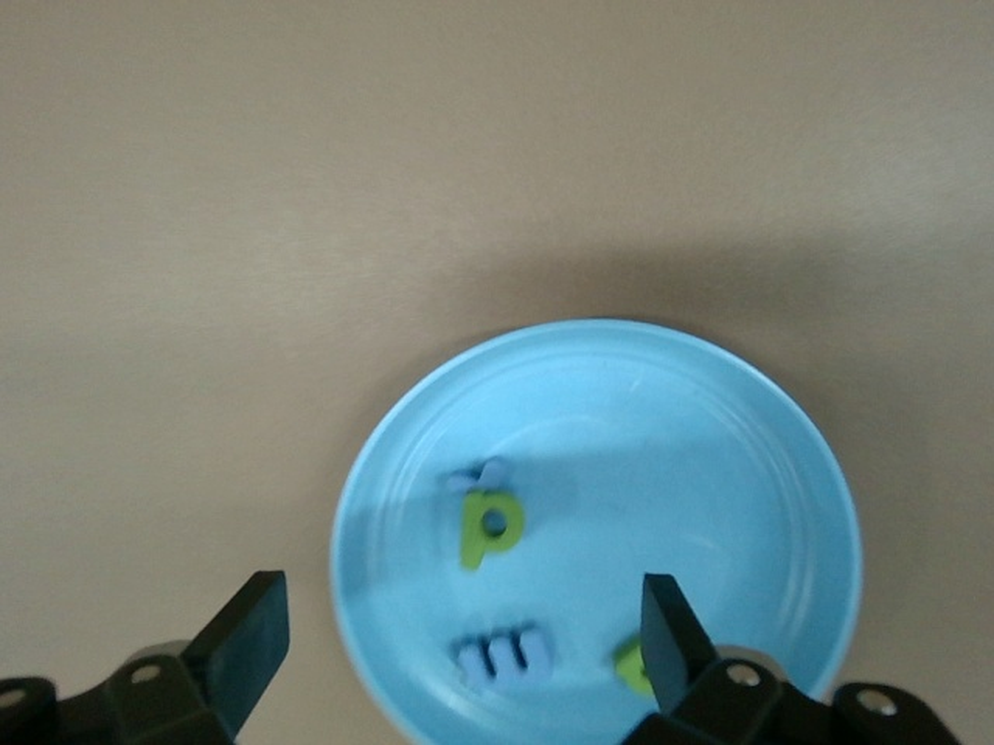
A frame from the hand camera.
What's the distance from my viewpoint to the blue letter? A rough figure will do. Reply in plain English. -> The blue letter sits about 10 in away.
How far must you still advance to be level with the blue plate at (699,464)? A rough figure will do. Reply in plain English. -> 3 in.
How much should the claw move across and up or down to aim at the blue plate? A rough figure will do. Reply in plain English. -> Roughly 4 in to the right and 1 in up.
